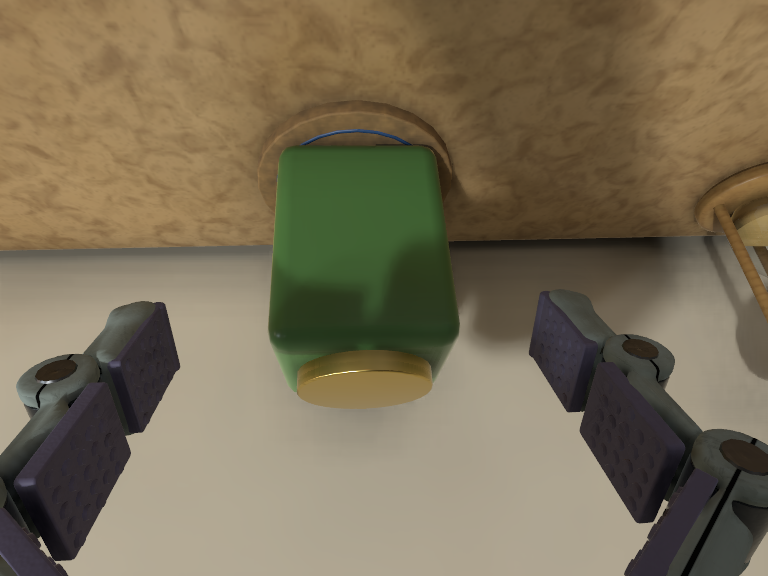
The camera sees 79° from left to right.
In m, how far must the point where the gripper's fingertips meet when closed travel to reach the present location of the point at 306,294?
0.035

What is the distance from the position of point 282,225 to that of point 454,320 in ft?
0.245

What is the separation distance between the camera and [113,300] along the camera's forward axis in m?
0.278

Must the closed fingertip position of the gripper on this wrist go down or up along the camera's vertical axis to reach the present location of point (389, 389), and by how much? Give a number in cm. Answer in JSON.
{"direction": "down", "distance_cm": 2.8}

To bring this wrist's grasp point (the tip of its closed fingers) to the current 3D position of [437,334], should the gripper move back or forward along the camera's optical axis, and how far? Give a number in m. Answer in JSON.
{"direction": "forward", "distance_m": 0.026}

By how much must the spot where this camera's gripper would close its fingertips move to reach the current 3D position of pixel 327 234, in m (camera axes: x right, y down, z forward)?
(-0.014, -0.032, 0.040)

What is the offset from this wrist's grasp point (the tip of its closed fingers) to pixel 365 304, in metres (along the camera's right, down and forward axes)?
(0.001, -0.006, 0.027)

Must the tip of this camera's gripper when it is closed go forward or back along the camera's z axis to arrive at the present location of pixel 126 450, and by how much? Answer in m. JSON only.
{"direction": "back", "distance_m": 0.031}

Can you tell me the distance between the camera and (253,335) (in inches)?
10.71

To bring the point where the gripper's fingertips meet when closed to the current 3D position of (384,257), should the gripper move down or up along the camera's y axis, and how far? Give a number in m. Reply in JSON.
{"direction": "up", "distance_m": 0.023}

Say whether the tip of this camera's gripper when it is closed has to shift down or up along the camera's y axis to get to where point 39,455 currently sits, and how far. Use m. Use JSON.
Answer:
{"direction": "down", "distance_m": 0.018}

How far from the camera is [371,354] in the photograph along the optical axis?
166 mm

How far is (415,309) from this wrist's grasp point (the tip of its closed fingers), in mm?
33

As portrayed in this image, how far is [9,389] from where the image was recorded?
251 millimetres

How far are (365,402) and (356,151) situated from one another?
10.7cm

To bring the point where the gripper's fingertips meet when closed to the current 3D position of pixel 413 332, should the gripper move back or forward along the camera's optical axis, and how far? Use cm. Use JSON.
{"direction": "forward", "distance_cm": 2.5}

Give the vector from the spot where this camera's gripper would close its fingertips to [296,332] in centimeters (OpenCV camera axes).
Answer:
(-2.2, 0.4, 2.1)

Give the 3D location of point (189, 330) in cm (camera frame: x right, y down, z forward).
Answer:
(-11.2, 2.5, 27.2)

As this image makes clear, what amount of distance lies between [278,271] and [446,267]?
6.2cm

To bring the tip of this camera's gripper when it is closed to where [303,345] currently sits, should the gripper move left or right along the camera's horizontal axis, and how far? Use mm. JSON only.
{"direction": "left", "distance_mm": 20}
